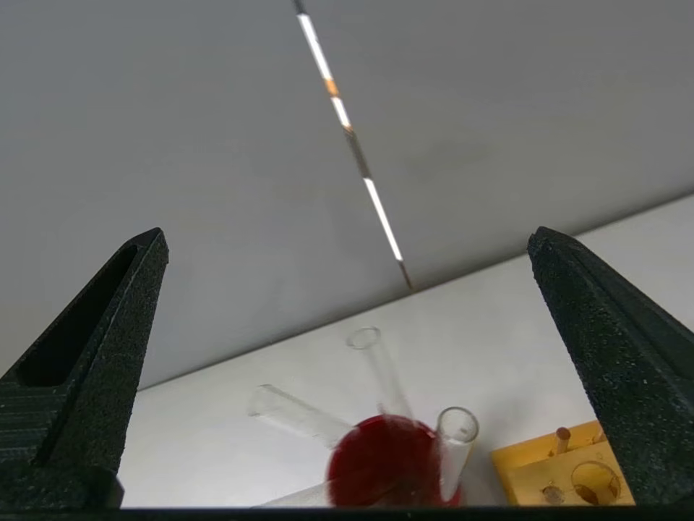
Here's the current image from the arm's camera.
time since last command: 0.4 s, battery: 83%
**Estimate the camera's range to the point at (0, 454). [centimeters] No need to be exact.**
6

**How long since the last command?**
0.4 s

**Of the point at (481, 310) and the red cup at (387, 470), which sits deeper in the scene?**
point at (481, 310)

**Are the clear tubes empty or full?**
They look empty.

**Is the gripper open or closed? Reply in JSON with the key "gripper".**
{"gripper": "open"}

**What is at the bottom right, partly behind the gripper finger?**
It is a yellow block-like rack with round holes in it.

